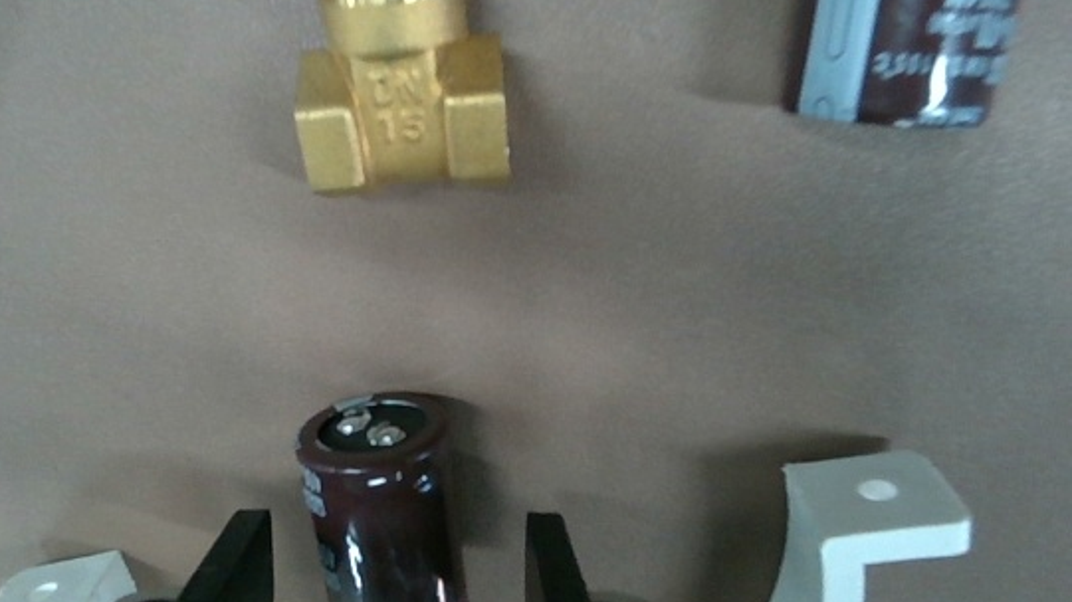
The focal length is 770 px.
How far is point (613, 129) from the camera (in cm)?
14.2
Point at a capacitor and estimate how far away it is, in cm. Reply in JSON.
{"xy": [373, 452], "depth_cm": 14.0}
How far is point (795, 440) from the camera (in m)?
0.158
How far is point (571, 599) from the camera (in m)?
0.124
